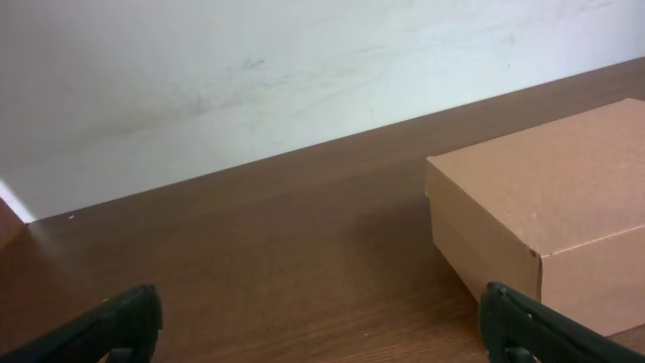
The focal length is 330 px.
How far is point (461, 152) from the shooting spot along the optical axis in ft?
0.91

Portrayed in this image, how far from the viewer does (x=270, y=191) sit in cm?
52.0

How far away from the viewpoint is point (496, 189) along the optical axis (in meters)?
0.23

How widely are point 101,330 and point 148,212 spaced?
0.55 metres

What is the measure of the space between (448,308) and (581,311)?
94 millimetres

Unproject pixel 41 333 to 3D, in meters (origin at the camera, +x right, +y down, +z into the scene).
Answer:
(-0.318, 0.170, 0.366)

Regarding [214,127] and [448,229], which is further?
[214,127]

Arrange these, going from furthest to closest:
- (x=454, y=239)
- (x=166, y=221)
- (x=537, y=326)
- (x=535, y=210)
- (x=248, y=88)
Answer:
1. (x=248, y=88)
2. (x=166, y=221)
3. (x=454, y=239)
4. (x=535, y=210)
5. (x=537, y=326)

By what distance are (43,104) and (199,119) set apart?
25.6 centimetres

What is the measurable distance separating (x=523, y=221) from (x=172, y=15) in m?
0.56

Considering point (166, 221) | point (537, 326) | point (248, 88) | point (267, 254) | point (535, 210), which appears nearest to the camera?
point (537, 326)

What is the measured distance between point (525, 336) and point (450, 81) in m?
0.61

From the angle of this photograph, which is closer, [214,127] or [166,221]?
[166,221]

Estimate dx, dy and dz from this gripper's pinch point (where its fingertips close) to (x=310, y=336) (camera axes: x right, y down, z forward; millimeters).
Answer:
(-10, 99, 186)

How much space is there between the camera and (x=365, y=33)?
553 millimetres

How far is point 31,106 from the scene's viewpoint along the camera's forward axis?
553 mm

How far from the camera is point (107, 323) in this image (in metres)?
0.07

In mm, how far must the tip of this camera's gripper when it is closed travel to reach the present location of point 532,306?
54

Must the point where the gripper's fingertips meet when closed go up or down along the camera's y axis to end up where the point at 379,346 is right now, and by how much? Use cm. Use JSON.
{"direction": "down", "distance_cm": 9.7}

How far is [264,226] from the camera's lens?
0.44 m

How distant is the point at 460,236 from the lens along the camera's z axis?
10.32 inches

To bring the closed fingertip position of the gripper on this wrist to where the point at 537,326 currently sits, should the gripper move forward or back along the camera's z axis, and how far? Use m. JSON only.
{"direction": "back", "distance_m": 0.025}

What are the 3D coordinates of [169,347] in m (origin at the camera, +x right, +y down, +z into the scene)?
(-0.145, 0.155, 0.306)

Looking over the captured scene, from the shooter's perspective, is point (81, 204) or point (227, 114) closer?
point (227, 114)

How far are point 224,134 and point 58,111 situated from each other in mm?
280

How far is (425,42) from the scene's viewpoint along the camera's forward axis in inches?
22.43

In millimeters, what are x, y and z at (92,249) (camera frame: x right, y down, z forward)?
(-357, 103, 500)
